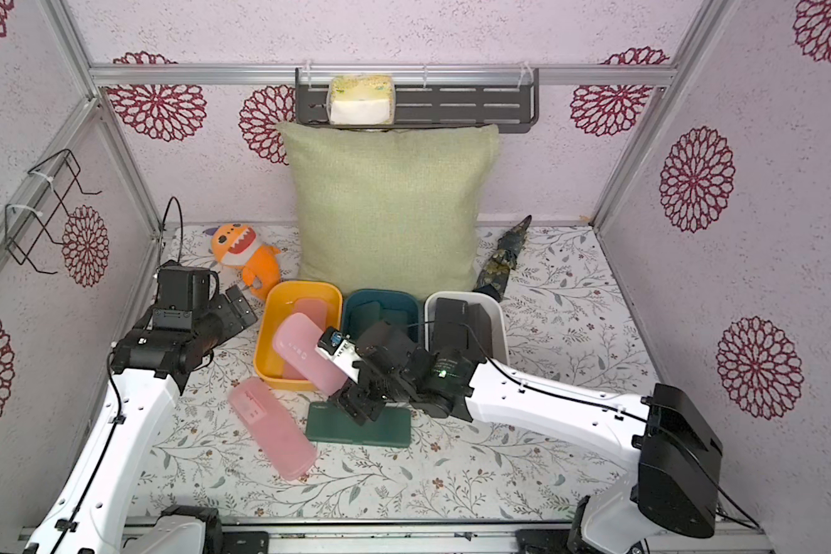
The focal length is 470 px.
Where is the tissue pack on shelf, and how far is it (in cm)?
(354, 99), 92.1 cm
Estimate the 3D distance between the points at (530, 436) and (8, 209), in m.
0.981
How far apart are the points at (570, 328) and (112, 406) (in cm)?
91.8
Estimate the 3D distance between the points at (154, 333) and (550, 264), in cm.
94.5
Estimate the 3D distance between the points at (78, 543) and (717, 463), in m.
0.608
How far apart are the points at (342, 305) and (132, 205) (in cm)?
61.5
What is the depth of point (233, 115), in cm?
104.1
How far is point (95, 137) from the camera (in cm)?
102.2
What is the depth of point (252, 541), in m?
0.768
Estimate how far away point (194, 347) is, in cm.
55.7
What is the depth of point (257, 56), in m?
0.940
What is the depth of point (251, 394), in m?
0.921
